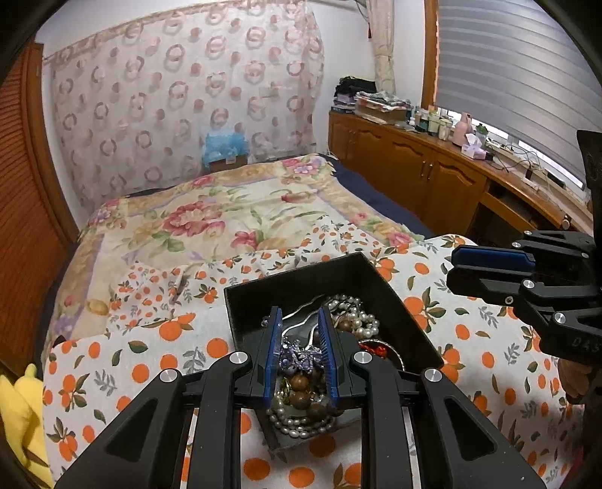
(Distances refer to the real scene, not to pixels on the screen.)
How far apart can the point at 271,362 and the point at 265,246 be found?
66.6 cm

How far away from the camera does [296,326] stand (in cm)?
18.4

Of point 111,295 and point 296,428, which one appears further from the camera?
point 111,295

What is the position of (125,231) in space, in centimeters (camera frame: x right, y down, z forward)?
(-78.2, -11.1, 81.0)

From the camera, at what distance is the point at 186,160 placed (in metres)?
1.609

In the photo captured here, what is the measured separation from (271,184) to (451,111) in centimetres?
150.4

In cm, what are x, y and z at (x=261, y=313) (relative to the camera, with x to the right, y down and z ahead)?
(-3.5, 5.1, 20.0)

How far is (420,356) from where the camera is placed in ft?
0.496

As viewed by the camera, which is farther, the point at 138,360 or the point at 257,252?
the point at 257,252

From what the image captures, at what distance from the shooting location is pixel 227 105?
149.1 centimetres

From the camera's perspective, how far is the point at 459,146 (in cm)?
114.6

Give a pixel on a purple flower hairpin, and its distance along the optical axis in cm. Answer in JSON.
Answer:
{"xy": [297, 357], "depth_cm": 15.9}

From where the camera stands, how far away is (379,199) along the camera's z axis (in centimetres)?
100.3

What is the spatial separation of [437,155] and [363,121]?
2.335ft

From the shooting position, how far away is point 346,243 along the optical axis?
28.21 inches

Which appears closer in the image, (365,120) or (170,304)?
(170,304)

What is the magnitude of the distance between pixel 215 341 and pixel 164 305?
0.422 meters

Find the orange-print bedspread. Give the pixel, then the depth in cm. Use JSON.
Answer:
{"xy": [124, 361], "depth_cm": 16.8}

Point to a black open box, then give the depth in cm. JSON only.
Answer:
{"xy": [391, 296], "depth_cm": 17.9}

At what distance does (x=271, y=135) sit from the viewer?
177.2cm
